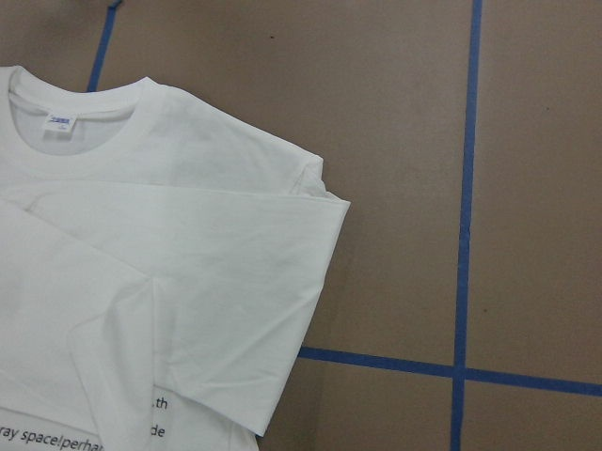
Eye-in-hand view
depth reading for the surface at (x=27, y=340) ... 40.1cm.
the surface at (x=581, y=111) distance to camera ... 43.4cm.
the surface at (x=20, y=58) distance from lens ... 48.3cm.
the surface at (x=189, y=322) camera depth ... 40.0cm.
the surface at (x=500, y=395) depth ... 37.4cm.
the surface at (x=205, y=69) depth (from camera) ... 46.7cm.
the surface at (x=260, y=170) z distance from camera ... 43.5cm.
